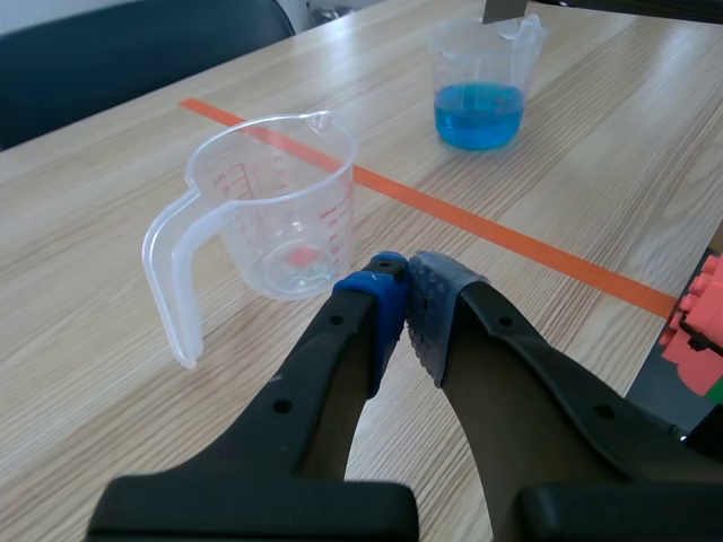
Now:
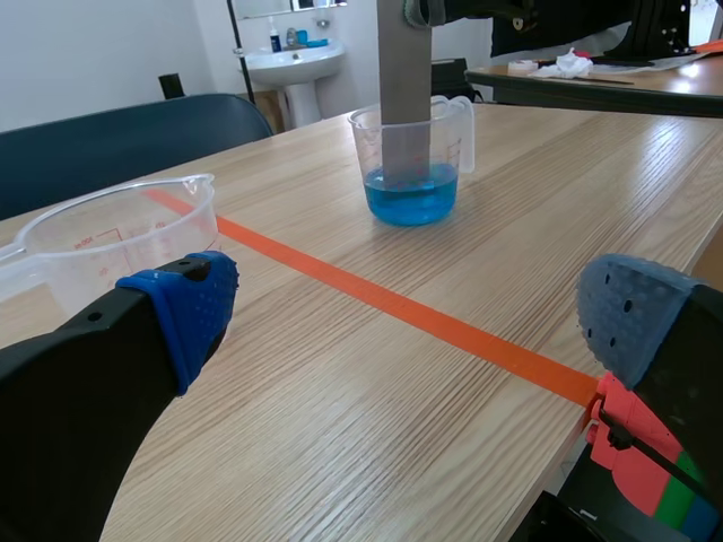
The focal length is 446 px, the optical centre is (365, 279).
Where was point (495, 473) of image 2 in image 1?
[606, 369]
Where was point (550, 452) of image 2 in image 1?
[645, 353]
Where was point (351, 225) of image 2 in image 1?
[420, 147]
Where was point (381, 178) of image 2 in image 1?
[457, 102]
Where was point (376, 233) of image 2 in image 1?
[447, 156]
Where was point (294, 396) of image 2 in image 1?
hidden
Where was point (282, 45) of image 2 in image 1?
out of view
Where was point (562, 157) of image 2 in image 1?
[607, 73]
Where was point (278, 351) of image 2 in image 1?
hidden
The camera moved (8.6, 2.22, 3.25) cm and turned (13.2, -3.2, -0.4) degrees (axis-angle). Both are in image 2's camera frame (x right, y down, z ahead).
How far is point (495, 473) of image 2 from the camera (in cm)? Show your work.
Same point in image 1: (606, 369)
Lens distortion: small
With the camera's turn undone = (606, 369) rotated by (-13.2, 3.2, 0.4) degrees = (659, 491)
Shift in x = 659 − 495 = 164 px
Pixels from centre = 659 − 365 = 294 px
Depth = (focal length × move right − pixels from centre × move ahead) ÷ shift = (446 × 8.6 − 294 × 3.25) ÷ 164 = (3835.6 − 955.5) ÷ 164 = 2880.1 ÷ 164 = 17.6 cm
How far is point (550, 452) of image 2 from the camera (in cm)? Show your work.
Same point in image 1: (645, 353)
Lens distortion: small
With the camera's turn undone = (645, 353) rotated by (-13.2, 3.2, 0.4) degrees = (702, 473)
Shift in x = 702 − 550 = 152 px
Pixels from centre = 702 − 365 = 337 px
Depth = (focal length × move right − pixels from centre × move ahead) ÷ shift = (446 × 8.6 − 337 × 3.25) ÷ 152 = (3835.6 − 1095.25) ÷ 152 = 2740.35 ÷ 152 = 18.0 cm
